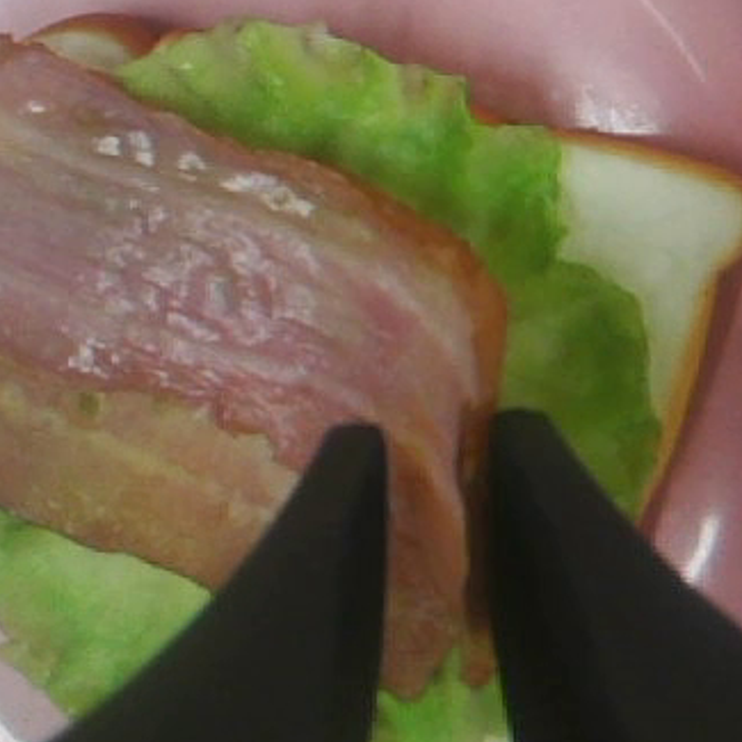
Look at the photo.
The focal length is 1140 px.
Suppose a haze effect is added that grows stronger toward the bottom of the picture; which of the lettuce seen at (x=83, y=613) or the bacon looks hazier? The lettuce
Measuring the gap starting at the bacon and ending at the gripper, which direction would the ruler point, from the camera's view, left or right? Right
Looking through the wrist camera, on which side of the gripper would you find the lettuce: right or left? Left
Which direction of camera yaw, right or left, would bring the bacon closer to the middle of the image? Left
Which way, right or left, should the robot turn its wrist to bring the lettuce to the middle of the picture? Left
